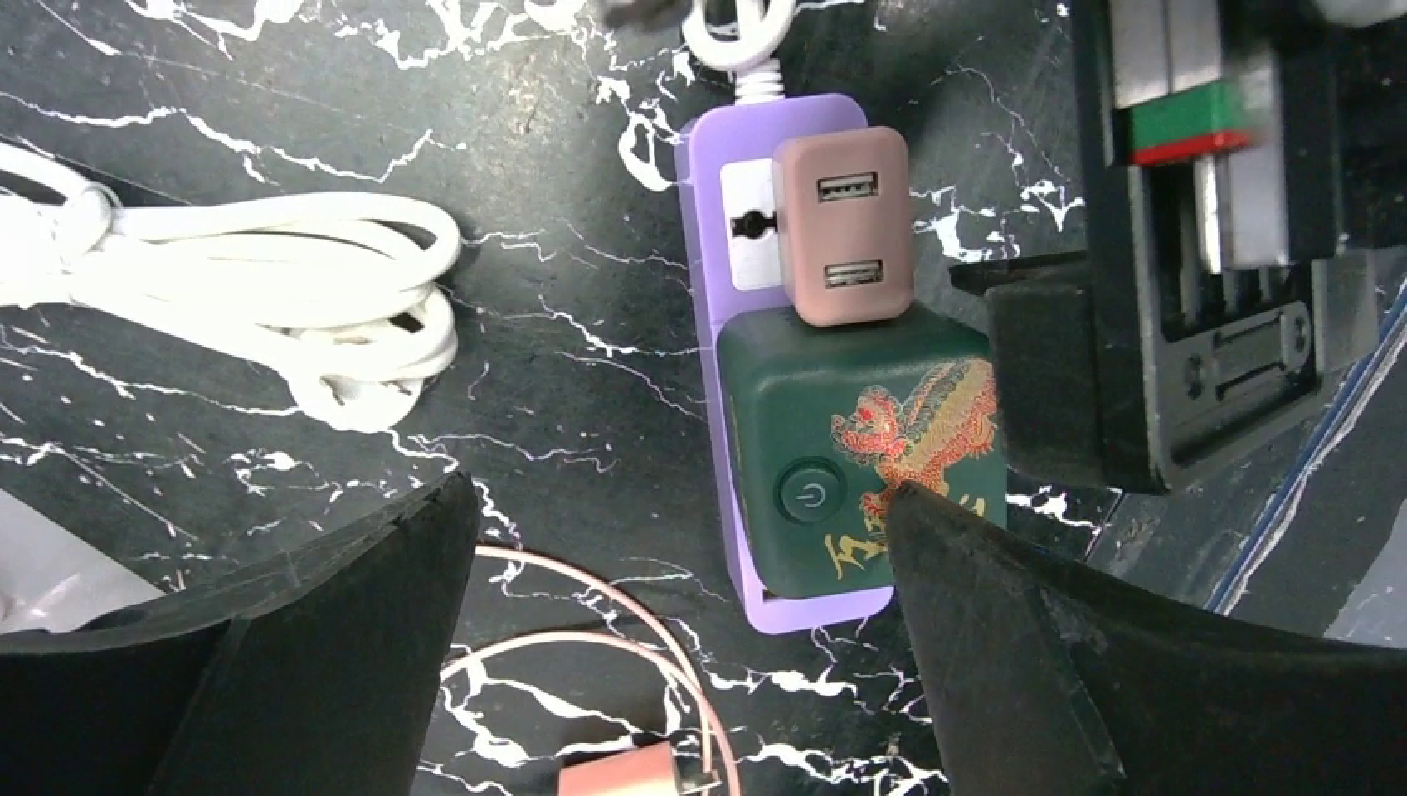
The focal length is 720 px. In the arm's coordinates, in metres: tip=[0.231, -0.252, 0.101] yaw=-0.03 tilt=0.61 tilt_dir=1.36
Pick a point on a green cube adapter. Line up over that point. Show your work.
Green cube adapter: at (856, 402)
Spot straight below the gripper: (648, 385)
Offset right in the image ~ 0.035 m
Offset up in the image ~ 0.019 m (measured in the arm's xy plane; from this camera angle, the point appears below the landing spot)
Image right, in the arm's axes = (cos(yaw), sin(yaw)) = (cos(-0.03), sin(-0.03)) = (1.000, -0.030)
Image up, in the arm's axes = (-sin(yaw), cos(yaw)) = (0.030, 1.000)
Move = offset right * image right + offset up * image up = 0.035 * (1.000, -0.030) + 0.019 * (0.030, 1.000) = (0.036, 0.018) m
Target = tip + move = (0.231, -0.252) + (0.036, 0.018) = (0.267, -0.234) m
Length of the move = sqrt(0.036**2 + 0.018**2) = 0.040 m
Lined up to begin with (within 0.02 m)? 0.040 >= 0.02, so no
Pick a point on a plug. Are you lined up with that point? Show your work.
Plug: at (842, 169)
Spot straight below the gripper: (648, 385)
Offset right in the image ~ 0.034 m
Offset up in the image ~ 0.064 m
Image right, in the arm's axes = (cos(yaw), sin(yaw)) = (cos(-0.03), sin(-0.03)) = (1.000, -0.030)
Image up, in the arm's axes = (-sin(yaw), cos(yaw)) = (0.030, 1.000)
Move = offset right * image right + offset up * image up = 0.034 * (1.000, -0.030) + 0.064 * (0.030, 1.000) = (0.036, 0.063) m
Target = tip + move = (0.231, -0.252) + (0.036, 0.063) = (0.267, -0.189) m
Length of the move = sqrt(0.036**2 + 0.063**2) = 0.073 m
Lined up (within 0.02 m)? 0.073 >= 0.02, so no
